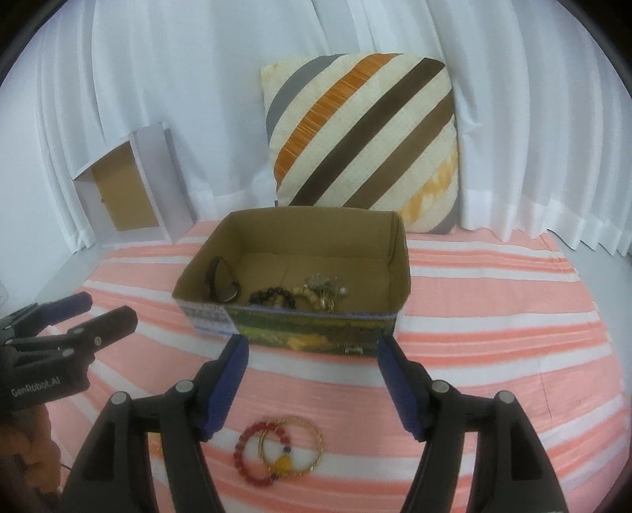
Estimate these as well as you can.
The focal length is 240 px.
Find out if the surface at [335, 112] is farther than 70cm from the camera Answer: No.
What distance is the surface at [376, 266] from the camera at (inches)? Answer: 15.4in, roughly.
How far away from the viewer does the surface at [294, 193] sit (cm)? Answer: 45.8cm or so.
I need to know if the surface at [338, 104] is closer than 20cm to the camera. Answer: No.
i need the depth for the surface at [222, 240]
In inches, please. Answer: It's roughly 15.3in from the lens.
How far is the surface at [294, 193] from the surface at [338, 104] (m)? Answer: That's roughly 0.195m.
